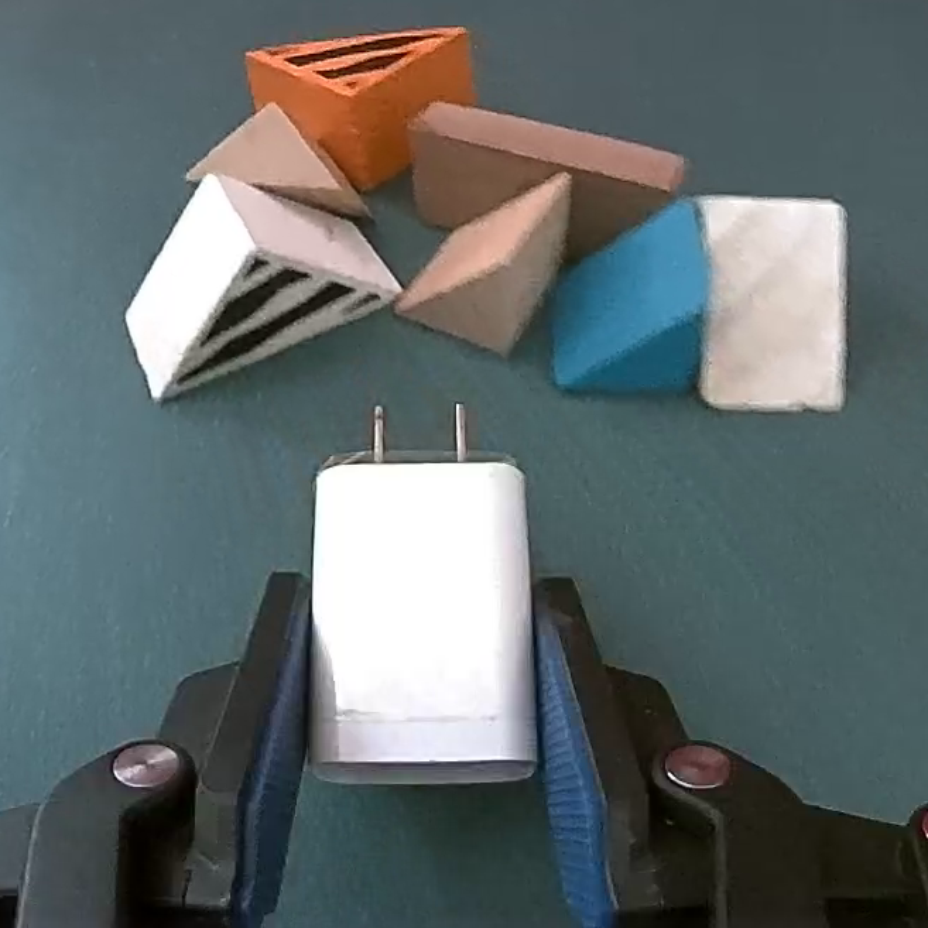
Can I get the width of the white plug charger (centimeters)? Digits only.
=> 2.8
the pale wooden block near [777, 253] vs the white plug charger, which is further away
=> pale wooden block
